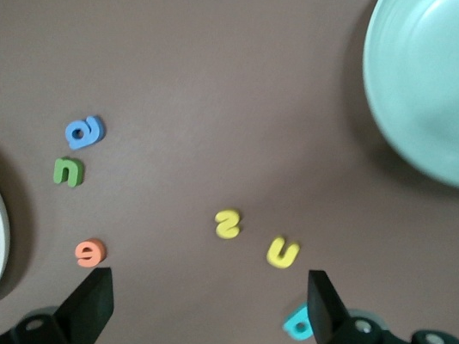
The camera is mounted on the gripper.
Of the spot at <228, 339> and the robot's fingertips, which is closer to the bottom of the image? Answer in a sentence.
The spot at <228, 339> is nearer the bottom of the image than the robot's fingertips.
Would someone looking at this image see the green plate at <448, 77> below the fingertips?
No.
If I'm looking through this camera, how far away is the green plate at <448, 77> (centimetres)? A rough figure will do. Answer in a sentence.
That's 26 centimeters.
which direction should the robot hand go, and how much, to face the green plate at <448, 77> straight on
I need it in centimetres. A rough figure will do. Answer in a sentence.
Go 18 centimeters to the right and 11 centimeters up.
